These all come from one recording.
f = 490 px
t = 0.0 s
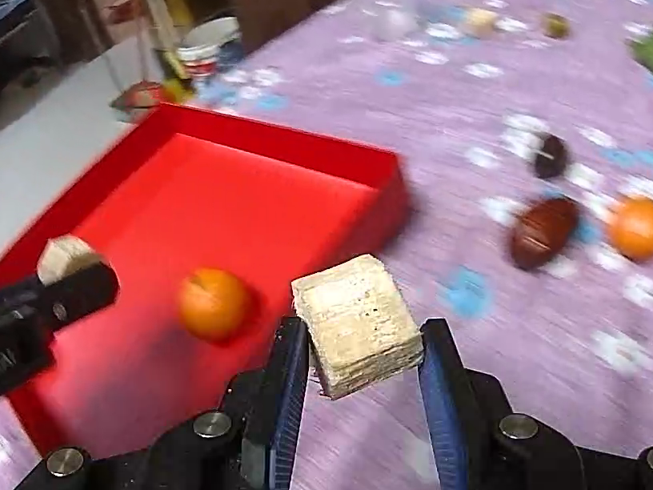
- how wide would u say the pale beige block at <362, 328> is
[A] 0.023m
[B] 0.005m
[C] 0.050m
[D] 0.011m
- [A] 0.023m
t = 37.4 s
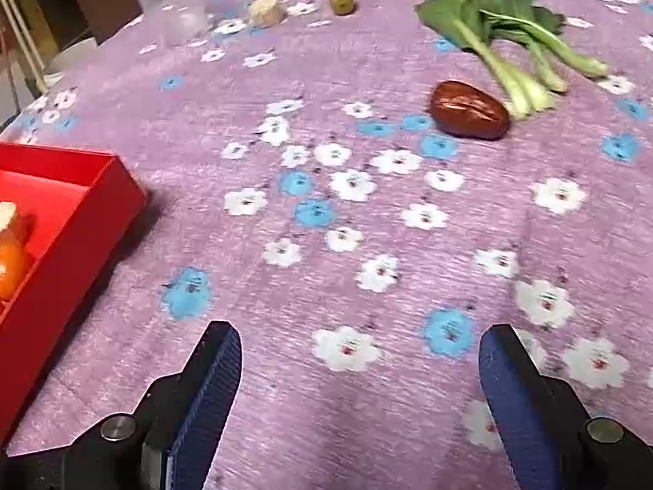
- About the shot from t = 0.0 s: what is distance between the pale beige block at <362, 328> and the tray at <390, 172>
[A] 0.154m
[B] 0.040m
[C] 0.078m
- [A] 0.154m
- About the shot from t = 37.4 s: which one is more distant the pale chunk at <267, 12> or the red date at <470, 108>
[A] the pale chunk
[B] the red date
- [A] the pale chunk
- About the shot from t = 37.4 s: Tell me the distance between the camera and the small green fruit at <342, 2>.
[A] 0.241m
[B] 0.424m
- [B] 0.424m
